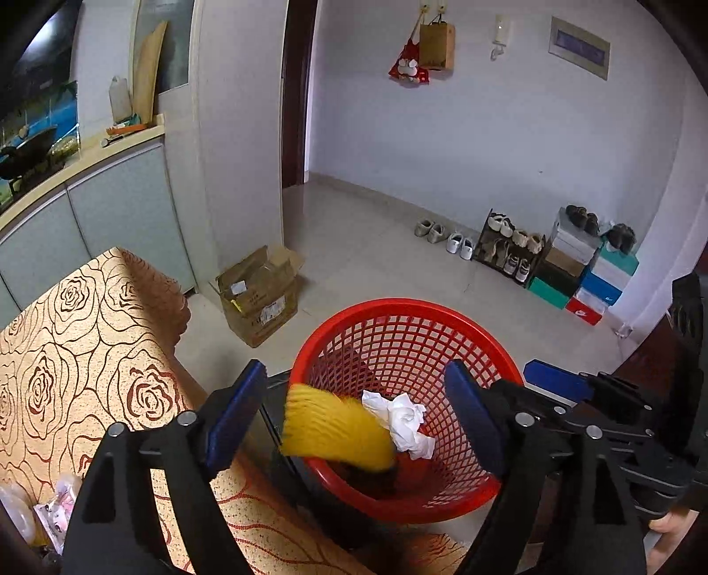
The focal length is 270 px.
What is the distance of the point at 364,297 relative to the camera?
4.085 ft

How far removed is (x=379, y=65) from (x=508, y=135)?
0.956 meters

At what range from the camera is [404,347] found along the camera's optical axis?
0.303m

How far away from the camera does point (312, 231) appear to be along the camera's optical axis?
1616 millimetres

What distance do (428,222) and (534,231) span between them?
28.38 inches

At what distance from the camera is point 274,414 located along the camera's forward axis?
13.46 inches

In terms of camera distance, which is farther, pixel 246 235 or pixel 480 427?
pixel 246 235

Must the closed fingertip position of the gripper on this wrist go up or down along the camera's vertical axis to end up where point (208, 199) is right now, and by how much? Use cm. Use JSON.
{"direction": "up", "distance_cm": 31.8}

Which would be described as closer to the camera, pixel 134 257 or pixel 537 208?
pixel 134 257

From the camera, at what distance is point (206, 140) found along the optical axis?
1.914ft

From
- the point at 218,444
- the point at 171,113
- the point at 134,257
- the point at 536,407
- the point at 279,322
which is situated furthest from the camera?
the point at 279,322

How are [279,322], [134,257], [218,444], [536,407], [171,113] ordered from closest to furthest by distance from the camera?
[218,444], [536,407], [134,257], [171,113], [279,322]

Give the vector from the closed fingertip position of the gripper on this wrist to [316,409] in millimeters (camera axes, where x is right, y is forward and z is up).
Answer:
(-23, 30, -38)

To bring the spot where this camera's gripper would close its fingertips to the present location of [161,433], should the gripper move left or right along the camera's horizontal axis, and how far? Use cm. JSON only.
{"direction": "left", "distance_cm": 5.8}

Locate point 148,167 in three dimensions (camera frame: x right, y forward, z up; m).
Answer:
(-0.697, 0.653, 0.429)

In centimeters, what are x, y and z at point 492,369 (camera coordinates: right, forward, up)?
(13.9, 24.0, -7.5)

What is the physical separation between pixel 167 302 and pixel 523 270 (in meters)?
1.659

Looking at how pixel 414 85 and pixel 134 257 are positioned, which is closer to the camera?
pixel 134 257

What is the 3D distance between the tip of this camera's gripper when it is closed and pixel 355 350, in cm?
15.5

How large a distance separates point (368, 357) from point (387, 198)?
1827 mm

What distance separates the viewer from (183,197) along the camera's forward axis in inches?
29.79

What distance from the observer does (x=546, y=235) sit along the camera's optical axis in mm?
1390

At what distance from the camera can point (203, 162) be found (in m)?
0.616

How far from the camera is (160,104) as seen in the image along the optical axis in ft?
1.844

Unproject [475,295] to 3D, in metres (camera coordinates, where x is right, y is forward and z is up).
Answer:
(0.636, 1.328, -0.009)

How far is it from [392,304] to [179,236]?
101.1 centimetres

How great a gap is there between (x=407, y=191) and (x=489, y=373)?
71.15 inches
